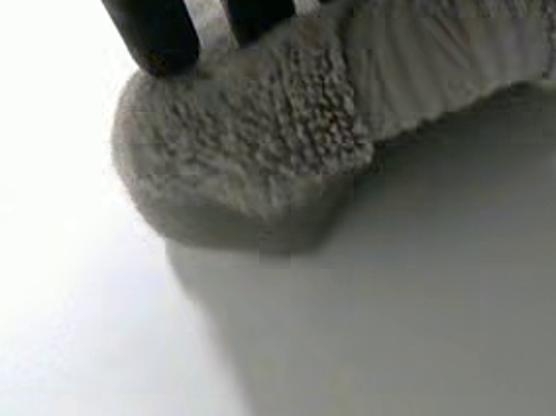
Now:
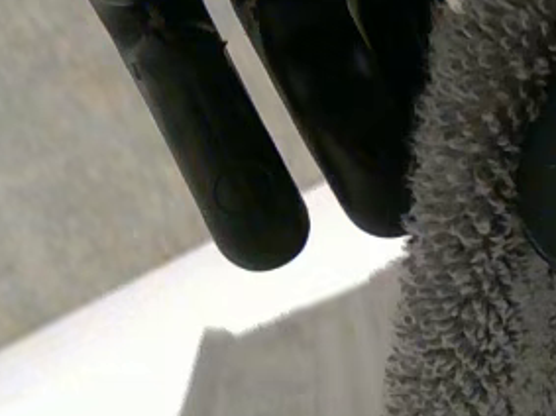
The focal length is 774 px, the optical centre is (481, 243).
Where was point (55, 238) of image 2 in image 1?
out of view
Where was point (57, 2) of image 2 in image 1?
out of view
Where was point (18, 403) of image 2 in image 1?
out of view
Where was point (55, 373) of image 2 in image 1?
out of view
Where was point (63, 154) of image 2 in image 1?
out of view
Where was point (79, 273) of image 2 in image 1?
out of view
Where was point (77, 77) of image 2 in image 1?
out of view
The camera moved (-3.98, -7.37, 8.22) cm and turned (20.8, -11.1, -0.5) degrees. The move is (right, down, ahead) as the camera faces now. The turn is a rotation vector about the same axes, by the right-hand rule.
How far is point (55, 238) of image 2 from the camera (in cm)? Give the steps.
Same point in image 1: out of view, so can't triangulate
Depth: about 64.4 cm
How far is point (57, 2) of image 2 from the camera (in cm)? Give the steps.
Same point in image 1: out of view, so can't triangulate
Depth: about 59.7 cm
